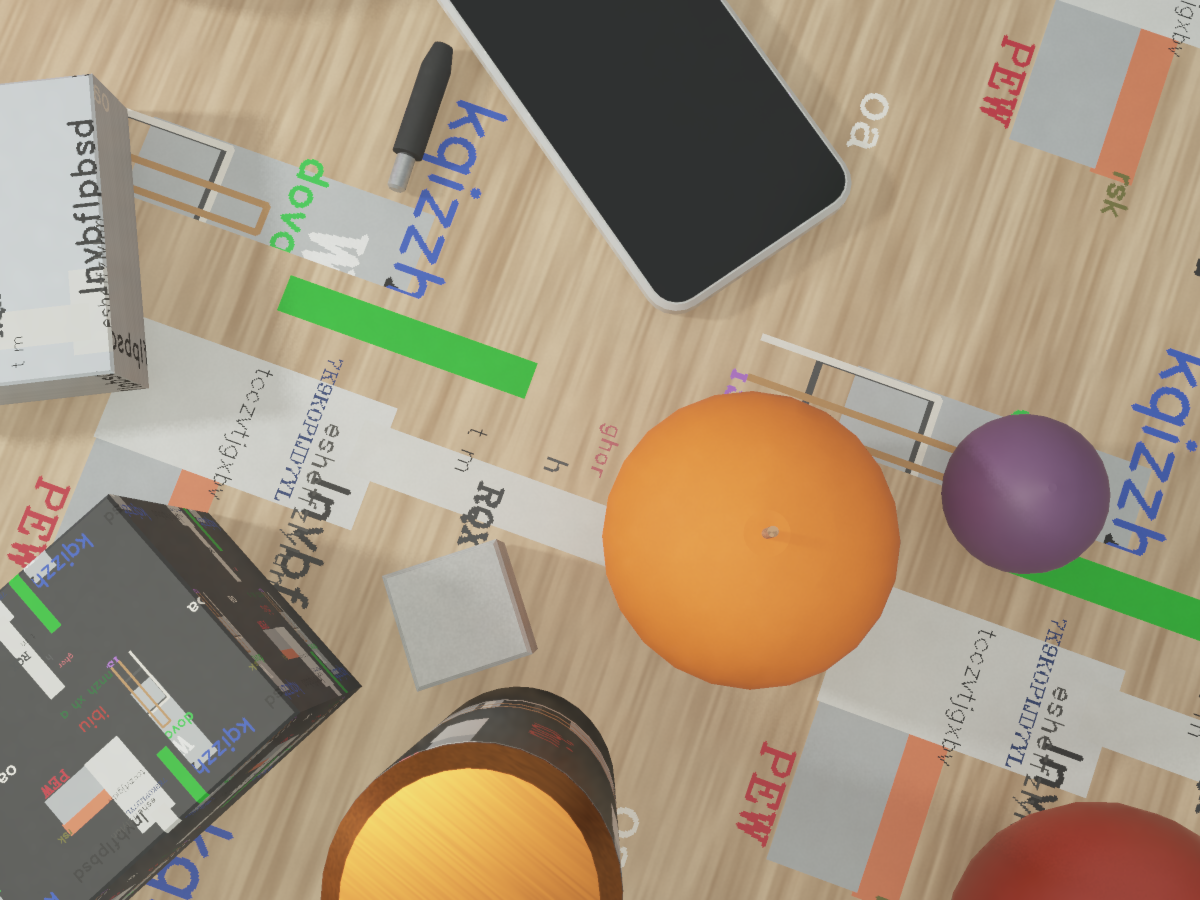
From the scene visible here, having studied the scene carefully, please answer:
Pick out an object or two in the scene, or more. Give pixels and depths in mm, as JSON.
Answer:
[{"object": "plug", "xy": [420, 113], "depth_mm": 362}, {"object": "ball", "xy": [1025, 494], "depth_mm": 317}]

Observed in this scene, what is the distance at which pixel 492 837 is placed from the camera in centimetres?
21.8

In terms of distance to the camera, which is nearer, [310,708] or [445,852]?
[445,852]

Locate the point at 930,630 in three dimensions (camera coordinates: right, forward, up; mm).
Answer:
(93, 355, -51)

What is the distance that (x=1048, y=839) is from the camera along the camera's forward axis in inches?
11.89

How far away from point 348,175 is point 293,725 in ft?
0.536

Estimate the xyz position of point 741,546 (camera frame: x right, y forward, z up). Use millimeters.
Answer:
(32, 288, -22)

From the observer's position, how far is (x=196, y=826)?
31.8cm

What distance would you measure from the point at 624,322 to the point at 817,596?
111 mm

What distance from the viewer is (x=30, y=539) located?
1.173 feet

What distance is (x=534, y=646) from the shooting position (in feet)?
1.120

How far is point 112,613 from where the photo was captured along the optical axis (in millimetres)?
281

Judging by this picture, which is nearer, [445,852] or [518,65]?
[445,852]

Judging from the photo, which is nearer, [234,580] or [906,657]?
[234,580]

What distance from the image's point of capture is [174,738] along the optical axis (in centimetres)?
27.8

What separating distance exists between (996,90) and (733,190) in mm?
86

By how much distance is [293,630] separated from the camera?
33.4 centimetres

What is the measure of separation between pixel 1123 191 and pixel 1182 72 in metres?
0.041
